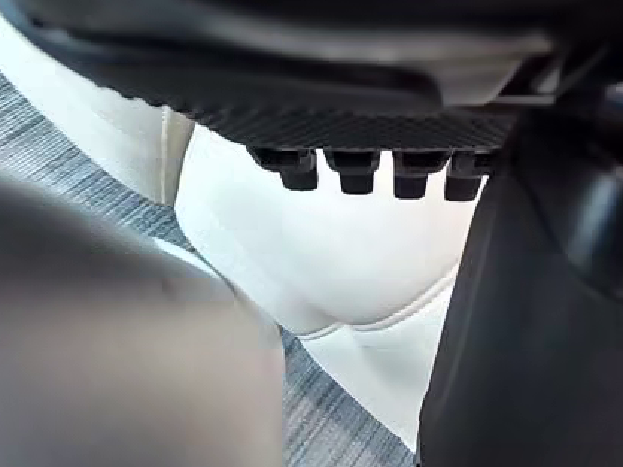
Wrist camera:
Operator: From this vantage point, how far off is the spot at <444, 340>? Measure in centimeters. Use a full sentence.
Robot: The distance between the lens and the spot at <444, 340> is 7.6 centimeters.
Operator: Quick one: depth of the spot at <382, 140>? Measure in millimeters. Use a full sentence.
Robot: The spot at <382, 140> sits 75 millimeters from the camera.
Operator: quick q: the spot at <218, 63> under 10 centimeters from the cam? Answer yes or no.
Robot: Yes
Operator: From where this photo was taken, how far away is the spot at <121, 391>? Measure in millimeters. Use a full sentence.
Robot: The depth of the spot at <121, 391> is 150 millimeters.
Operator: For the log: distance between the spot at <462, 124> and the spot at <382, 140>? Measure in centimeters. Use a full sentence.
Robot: Measured point to point, the spot at <462, 124> and the spot at <382, 140> are 1.6 centimeters apart.
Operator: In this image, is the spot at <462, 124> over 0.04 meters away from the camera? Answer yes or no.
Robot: Yes
